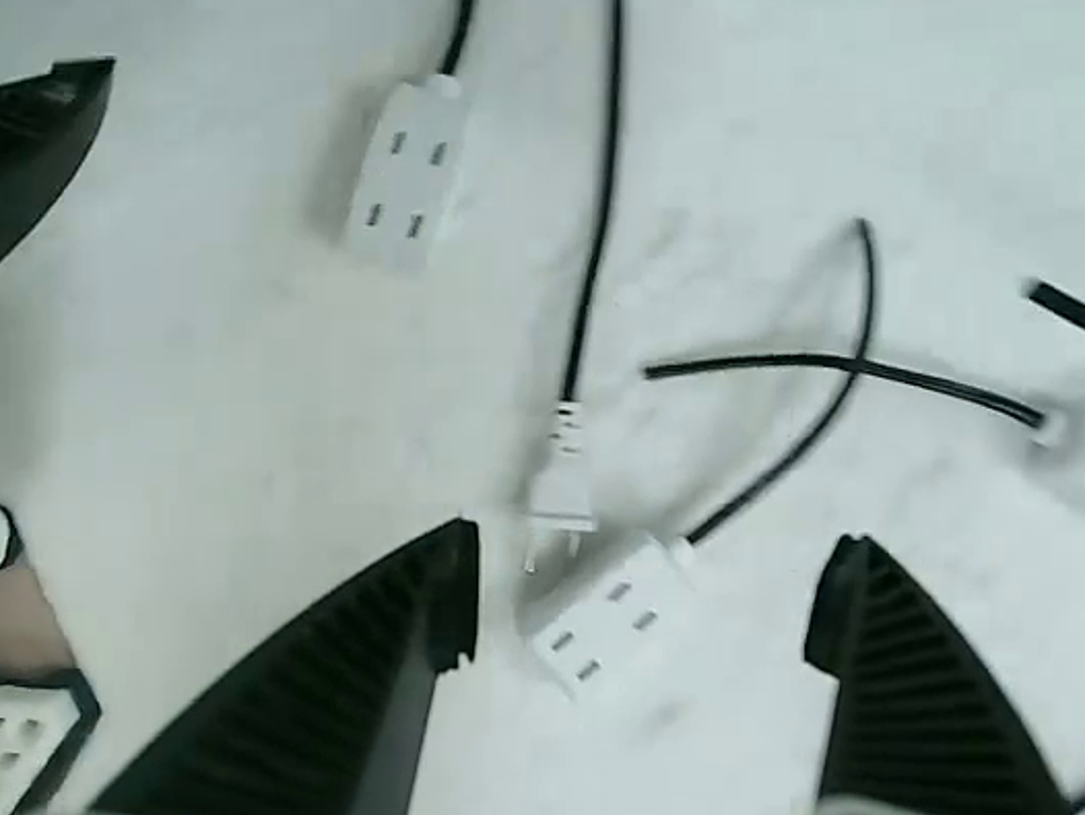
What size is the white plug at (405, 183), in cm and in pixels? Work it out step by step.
Actual size ≈ 5.8 cm
Edge pixels: (382, 262), (438, 74)
Apparent size = √((438 - 382)² + (262 - 74)²) = 196 px
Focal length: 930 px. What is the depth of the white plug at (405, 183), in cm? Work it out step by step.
Depth = focal length · actual size / apparent size = 930 · 5.8 / 196 = 27.5 cm
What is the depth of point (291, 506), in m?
0.276
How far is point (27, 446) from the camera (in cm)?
27.0
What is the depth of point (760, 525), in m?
0.290
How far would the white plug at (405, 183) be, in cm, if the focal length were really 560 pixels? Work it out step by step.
Depth = focal length · actual size / apparent size = 560 · 5.8 / 196 = 16.6 cm
